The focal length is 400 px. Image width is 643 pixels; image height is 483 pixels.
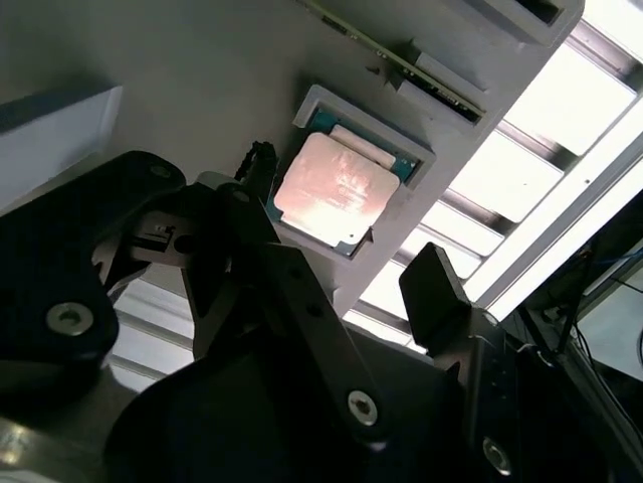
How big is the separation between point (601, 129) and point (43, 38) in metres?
0.233

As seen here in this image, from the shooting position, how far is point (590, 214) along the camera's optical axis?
0.190 meters

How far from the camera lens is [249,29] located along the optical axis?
149 millimetres

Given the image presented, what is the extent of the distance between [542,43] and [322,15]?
2.98 inches

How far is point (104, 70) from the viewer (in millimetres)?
159

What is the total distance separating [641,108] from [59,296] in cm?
21.4

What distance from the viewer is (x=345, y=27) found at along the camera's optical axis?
0.132 m

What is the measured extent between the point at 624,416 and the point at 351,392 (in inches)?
47.17

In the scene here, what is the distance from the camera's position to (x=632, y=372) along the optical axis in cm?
125.2

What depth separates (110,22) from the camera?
15.0 cm

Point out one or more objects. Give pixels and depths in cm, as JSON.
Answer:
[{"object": "cpu", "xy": [338, 191], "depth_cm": 16.6}]

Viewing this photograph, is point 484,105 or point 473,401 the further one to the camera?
point 484,105

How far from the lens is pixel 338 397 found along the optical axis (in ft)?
0.212

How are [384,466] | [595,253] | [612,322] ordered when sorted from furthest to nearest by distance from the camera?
[612,322] > [595,253] > [384,466]

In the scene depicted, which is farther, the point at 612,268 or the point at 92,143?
the point at 612,268

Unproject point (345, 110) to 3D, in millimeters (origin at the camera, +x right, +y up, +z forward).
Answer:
(9, 49, 152)

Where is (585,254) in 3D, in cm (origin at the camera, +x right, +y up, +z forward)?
(70.0, -4.1, 104.1)

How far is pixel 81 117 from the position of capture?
0.146 m
